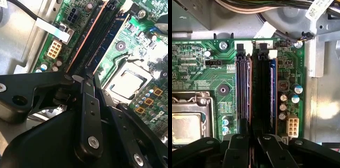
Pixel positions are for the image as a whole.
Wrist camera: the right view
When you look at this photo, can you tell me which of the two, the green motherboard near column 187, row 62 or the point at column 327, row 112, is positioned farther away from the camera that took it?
the point at column 327, row 112

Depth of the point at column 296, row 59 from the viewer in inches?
approx. 7 in

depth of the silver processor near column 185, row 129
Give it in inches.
approx. 7 in

